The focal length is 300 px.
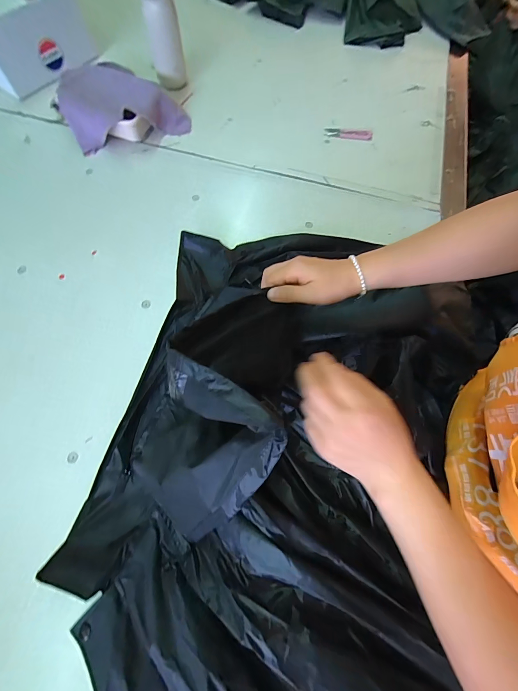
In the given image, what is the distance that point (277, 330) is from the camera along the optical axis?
0.368 metres

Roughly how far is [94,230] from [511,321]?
40.89 inches

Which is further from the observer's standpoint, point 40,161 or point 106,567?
point 40,161

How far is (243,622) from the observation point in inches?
12.03

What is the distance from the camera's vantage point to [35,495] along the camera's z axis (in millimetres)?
394

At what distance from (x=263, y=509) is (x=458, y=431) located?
10.19 inches

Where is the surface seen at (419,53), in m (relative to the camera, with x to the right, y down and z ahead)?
(0.431, -0.784, 0.804)

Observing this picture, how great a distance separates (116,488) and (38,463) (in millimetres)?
125

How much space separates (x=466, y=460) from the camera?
1.107 ft

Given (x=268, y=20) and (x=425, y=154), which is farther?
(x=268, y=20)

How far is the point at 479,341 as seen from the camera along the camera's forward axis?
0.833 meters

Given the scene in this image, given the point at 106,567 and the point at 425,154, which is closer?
the point at 106,567

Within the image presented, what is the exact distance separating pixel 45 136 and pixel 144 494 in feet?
2.375

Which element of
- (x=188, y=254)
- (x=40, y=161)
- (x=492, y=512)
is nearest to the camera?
(x=492, y=512)

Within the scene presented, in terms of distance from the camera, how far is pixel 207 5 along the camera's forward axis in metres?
0.827

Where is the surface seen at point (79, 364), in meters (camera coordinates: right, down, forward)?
(-0.269, 0.028, 0.449)

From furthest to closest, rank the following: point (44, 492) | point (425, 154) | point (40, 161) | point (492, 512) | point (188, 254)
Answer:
1. point (425, 154)
2. point (40, 161)
3. point (188, 254)
4. point (44, 492)
5. point (492, 512)

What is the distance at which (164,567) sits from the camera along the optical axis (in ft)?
1.141

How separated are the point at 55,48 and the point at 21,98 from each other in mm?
131

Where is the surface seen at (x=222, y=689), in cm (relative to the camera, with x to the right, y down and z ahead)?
(-3.6, 33.1, 28.8)

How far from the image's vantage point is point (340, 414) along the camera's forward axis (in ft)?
0.812

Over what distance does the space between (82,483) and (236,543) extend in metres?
0.213

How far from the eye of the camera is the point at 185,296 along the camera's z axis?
18.21 inches
